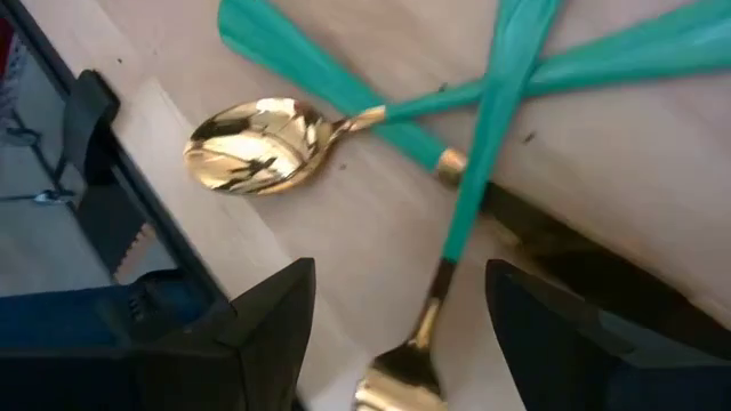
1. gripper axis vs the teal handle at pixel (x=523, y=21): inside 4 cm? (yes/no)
no
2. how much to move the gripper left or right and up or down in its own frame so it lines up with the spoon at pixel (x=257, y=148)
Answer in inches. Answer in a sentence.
In the tool frame, pointing the fingers straight at the spoon at pixel (x=257, y=148) calls for a shift of 1.8 in to the left and 1.2 in up.
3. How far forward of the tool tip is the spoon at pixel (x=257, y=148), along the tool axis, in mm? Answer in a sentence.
The gripper's remaining advance to be level with the spoon at pixel (x=257, y=148) is 21 mm.
